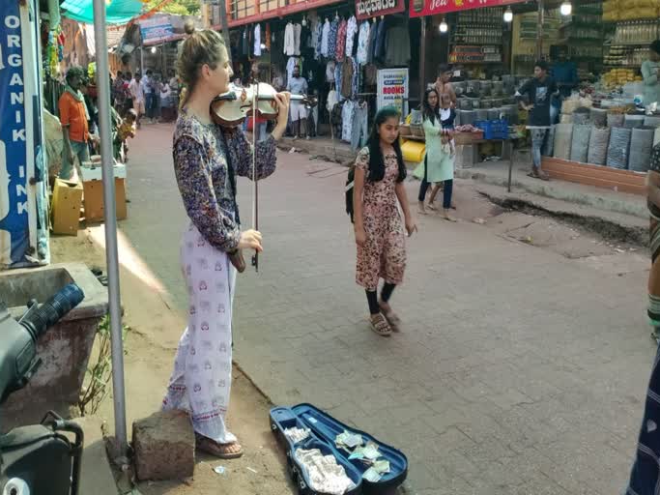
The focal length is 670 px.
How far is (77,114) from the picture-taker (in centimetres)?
886

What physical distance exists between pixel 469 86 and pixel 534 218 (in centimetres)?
456

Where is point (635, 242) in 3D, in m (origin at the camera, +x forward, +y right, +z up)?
(7.82, 3.51, 0.06)

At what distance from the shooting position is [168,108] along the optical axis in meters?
25.5

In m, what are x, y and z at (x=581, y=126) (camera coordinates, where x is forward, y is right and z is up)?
(10.03, 3.70, 1.79)

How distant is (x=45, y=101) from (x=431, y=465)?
8.37 meters

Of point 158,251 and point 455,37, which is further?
point 455,37

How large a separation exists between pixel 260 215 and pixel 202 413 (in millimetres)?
6494

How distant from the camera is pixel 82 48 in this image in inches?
646

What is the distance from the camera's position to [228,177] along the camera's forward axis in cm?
319

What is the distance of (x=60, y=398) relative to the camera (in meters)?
3.58

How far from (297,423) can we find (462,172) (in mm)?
8318

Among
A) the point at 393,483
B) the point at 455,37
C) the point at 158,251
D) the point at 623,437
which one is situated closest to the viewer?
the point at 393,483

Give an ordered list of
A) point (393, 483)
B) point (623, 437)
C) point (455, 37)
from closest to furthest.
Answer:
point (393, 483) → point (623, 437) → point (455, 37)

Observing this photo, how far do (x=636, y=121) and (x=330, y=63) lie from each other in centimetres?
813

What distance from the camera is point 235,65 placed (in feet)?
68.5

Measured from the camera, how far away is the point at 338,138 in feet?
54.4

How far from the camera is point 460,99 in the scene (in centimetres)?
1219

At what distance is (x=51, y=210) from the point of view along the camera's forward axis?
7.77 meters

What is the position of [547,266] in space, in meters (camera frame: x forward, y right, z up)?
(7.01, 2.24, -0.19)

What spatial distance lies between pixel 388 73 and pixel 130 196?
6007 millimetres

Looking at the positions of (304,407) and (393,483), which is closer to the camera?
(393,483)

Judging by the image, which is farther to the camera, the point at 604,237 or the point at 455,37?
the point at 455,37
